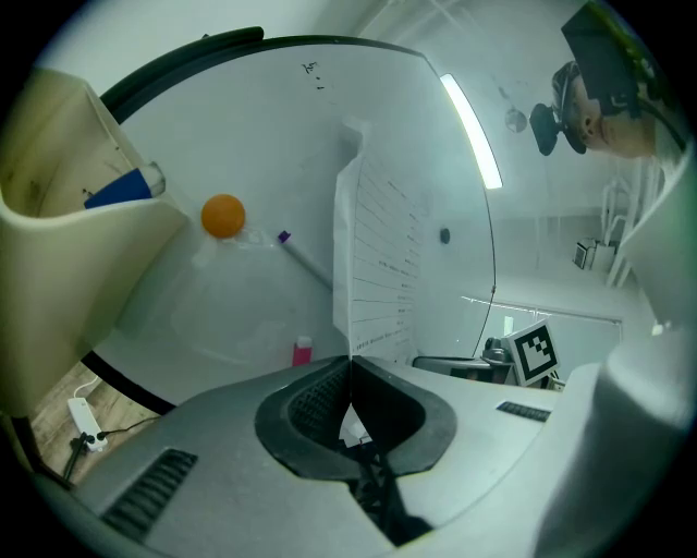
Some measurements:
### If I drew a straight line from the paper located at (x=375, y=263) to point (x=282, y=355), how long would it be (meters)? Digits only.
0.119

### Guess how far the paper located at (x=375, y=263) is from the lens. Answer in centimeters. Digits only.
16.4

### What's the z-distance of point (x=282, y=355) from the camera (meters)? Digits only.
0.117

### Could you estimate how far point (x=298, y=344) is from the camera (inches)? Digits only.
4.9

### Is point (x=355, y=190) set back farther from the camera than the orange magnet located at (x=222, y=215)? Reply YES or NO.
YES

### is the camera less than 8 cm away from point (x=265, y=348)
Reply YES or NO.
NO

